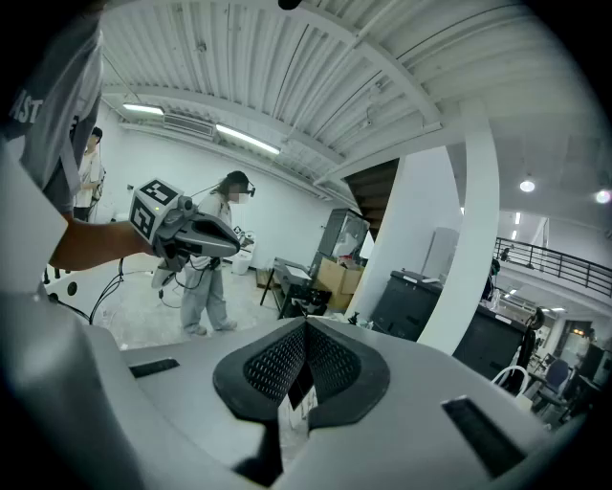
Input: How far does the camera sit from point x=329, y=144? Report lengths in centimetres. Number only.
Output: 210.8
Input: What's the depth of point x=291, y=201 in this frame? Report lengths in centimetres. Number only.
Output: 365.8
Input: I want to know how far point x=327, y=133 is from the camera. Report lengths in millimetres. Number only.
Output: 1859
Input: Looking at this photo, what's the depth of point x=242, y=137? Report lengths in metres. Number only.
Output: 1.921
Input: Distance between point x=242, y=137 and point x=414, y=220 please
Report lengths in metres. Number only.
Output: 2.835
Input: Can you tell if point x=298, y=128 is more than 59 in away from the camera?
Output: Yes
